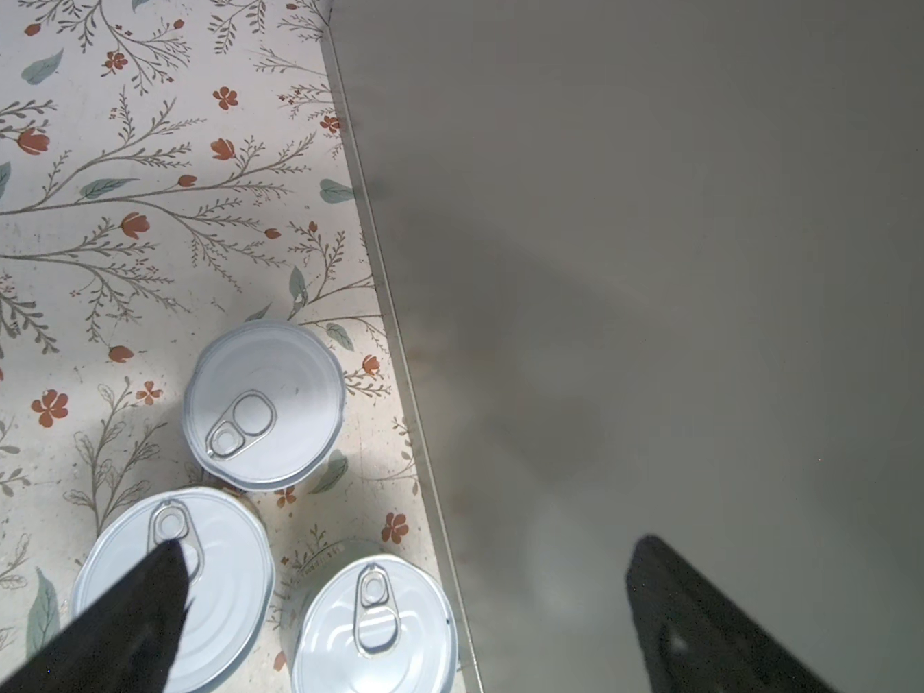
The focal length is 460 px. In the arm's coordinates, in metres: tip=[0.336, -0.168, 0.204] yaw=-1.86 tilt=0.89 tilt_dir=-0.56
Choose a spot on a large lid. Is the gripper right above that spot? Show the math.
Large lid: pixel (377, 635)
Going straight down, the gripper lands at: (300, 523)
Gap right in the image ≈ 0.031 m
Gap up in the image ≈ -0.041 m
Image right, in the arm's axes = (cos(yaw), sin(yaw)) = (cos(-1.86), sin(-1.86)) = (-0.285, -0.958)
Image up, in the arm's axes = (-sin(yaw), cos(yaw)) = (0.958, -0.285)
Move = gap right × image right + gap up × image up = 0.031 × (-0.285, -0.958) + (-0.041) × (0.958, -0.285) = (-0.048, -0.018) m
New position = tip + move = (0.336, -0.168) + (-0.048, -0.018) = (0.288, -0.186) m
Distance to move = √((-0.048)² + (-0.018)²) = 0.051 m
Lined up (within 0.02 m)? 0.051 ≥ 0.02, so no
